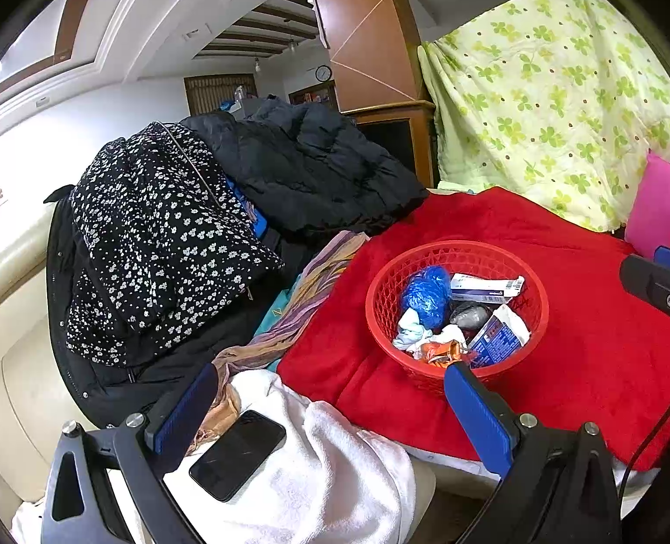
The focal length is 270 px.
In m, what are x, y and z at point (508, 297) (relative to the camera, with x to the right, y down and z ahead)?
(0.232, 0.031, 0.303)

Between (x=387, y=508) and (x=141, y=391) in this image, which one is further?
(x=141, y=391)

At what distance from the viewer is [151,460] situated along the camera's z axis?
4.8 centimetres

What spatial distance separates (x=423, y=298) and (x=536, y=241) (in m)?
0.563

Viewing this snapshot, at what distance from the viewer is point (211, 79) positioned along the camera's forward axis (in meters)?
3.458

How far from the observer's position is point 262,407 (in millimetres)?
357

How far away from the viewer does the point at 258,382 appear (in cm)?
39.0

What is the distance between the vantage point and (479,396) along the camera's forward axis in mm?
77

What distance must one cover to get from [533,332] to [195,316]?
47.1 centimetres

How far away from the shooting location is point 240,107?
3.662 meters

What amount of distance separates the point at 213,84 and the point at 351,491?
5335 millimetres

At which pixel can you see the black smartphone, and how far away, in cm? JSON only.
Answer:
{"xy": [238, 454], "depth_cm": 27.7}

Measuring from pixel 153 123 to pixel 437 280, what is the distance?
74.6 cm

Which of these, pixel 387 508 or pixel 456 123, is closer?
pixel 387 508

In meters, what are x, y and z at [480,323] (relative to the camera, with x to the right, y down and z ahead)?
(0.193, 0.066, 0.313)

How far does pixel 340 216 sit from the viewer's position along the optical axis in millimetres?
570

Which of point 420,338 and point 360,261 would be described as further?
point 360,261

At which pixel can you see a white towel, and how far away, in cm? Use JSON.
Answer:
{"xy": [329, 475], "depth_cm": 24.3}

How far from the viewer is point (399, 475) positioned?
0.259 meters
